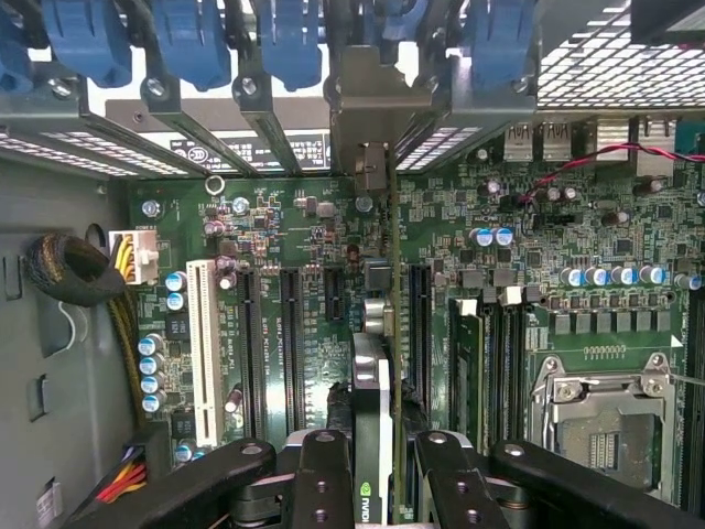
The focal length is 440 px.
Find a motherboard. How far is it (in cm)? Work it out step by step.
Pixel: (544, 308)
Edges: (135, 289), (687, 334)
Apparent size = √((687 - 135)² + (334 - 289)²) = 554 px
Actual size ≈ 27.6 cm
Depth = focal length × actual size / apparent size = 440 × 27.6 / 554 = 21.9 cm
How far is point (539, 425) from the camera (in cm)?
21.6
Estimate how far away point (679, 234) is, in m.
0.216
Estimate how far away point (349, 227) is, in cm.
20.8
